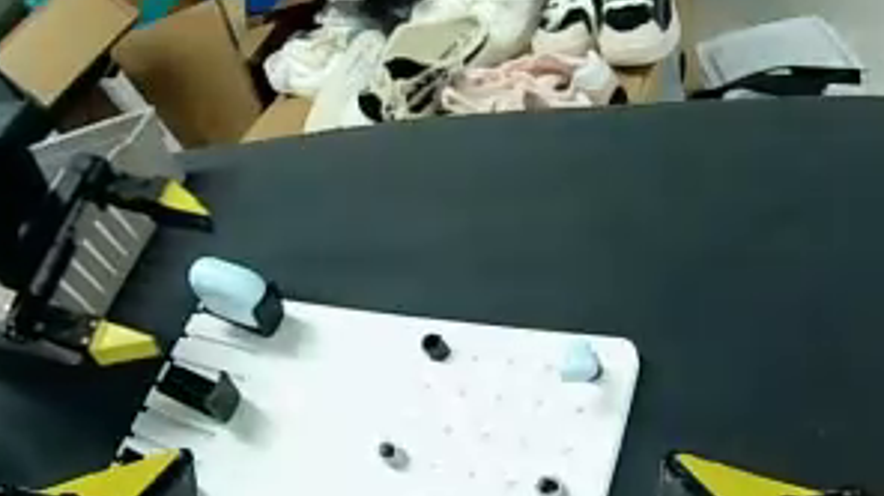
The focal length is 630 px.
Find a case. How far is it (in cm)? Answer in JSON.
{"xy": [234, 291], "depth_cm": 34.1}
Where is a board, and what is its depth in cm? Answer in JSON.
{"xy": [449, 470], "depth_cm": 27.3}
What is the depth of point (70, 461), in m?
0.385
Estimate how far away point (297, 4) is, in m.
2.009
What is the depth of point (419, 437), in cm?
29.1
